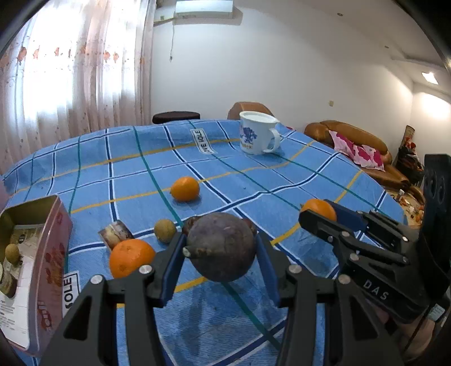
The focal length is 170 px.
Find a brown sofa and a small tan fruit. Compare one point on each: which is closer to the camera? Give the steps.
Brown sofa: at (352, 138), depth ≈ 201.8 cm
Small tan fruit: at (165, 231), depth ≈ 17.0 cm
Compare the depths: 17.0 < 201.8
Closer: small tan fruit
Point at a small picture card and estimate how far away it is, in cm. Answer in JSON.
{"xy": [115, 232], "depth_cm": 14.2}
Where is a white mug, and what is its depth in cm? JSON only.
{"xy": [258, 135], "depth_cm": 39.4}
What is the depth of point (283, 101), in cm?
219.6
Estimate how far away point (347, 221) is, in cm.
13.9
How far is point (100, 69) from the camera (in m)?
0.939
